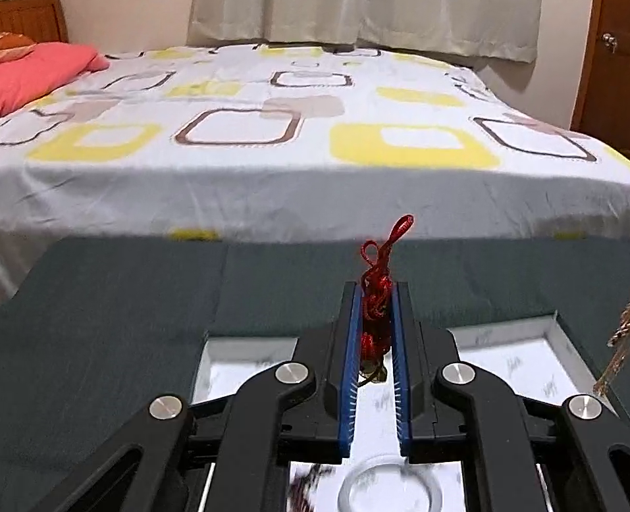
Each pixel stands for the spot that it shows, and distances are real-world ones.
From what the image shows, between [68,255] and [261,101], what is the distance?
53.4 cm

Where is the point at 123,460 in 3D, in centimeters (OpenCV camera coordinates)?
(-3.6, 3.8, 6.1)

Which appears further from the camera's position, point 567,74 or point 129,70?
point 567,74

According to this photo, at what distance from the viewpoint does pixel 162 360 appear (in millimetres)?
344

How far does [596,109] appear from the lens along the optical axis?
1.779 meters

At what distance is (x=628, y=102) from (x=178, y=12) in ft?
8.370

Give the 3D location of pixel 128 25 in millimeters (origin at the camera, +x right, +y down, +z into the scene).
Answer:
(-978, -1079, 1631)

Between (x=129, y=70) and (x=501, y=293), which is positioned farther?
(x=129, y=70)

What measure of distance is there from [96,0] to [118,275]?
189.2 centimetres

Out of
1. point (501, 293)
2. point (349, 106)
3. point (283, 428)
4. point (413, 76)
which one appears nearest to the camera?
point (283, 428)

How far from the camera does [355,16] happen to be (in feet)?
5.115

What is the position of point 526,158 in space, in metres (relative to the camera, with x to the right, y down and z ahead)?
(0.337, -0.149, 0.571)

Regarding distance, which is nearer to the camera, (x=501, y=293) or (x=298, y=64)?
(x=501, y=293)

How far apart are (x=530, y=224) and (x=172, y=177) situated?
0.526m

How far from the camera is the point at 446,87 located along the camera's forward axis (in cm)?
107.7

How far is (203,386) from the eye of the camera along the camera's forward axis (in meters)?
0.309

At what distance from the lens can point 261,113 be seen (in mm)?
765

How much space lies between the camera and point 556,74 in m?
1.701

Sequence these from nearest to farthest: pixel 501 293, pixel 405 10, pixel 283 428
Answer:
pixel 283 428
pixel 501 293
pixel 405 10

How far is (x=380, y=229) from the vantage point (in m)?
0.545

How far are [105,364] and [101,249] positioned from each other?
0.763 ft

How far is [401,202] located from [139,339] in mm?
370

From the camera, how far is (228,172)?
53.9cm
